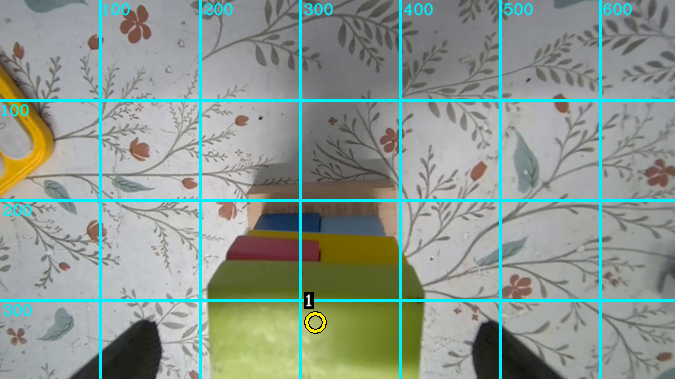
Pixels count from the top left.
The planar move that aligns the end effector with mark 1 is 0.0 cm to the right and 0.8 cm up.
